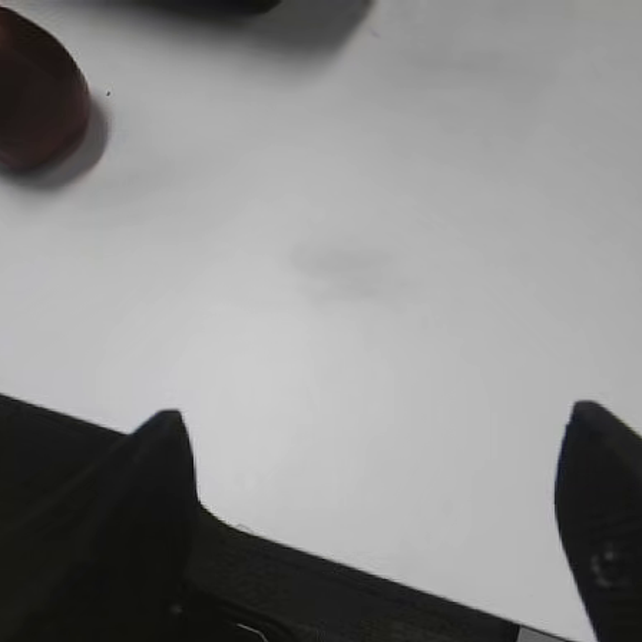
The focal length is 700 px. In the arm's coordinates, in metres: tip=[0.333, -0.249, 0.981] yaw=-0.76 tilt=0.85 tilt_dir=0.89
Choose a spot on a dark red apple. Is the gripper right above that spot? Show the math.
Dark red apple: at (5, 86)
Where the gripper would land: (414, 564)
Gap right in the image ≈ -0.189 m
Gap up in the image ≈ 0.219 m
Image right, in the arm's axes = (cos(yaw), sin(yaw)) = (cos(-0.76), sin(-0.76)) = (0.725, -0.689)
Image up, in the arm's axes = (-sin(yaw), cos(yaw)) = (0.689, 0.725)
Move = gap right * image right + gap up * image up = -0.189 * (0.725, -0.689) + 0.219 * (0.689, 0.725) = (0.014, 0.289) m
New position = tip + move = (0.333, -0.249) + (0.014, 0.289) = (0.347, 0.040) m
Length of the move = sqrt(0.014^2 + 0.289^2) = 0.289 m
Lined up (within 0.02 m)? 0.289 >= 0.02, so no
